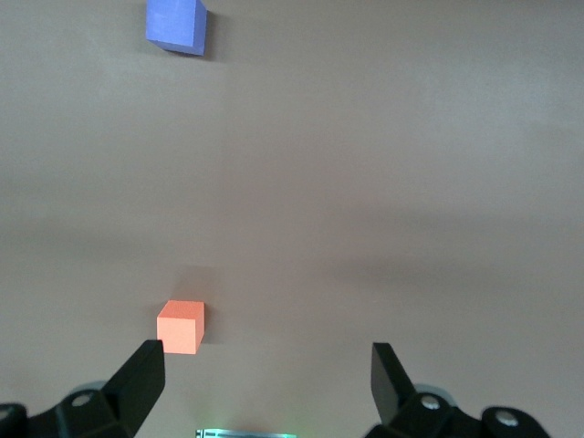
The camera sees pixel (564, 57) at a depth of 519mm.
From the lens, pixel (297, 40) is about 503mm away.
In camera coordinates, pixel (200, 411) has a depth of 668mm.
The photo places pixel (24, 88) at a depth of 507mm.
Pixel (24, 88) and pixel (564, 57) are 793mm apart.
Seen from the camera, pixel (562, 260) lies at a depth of 607mm.
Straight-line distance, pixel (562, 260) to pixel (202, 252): 618mm.
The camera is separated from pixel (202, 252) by 583mm.
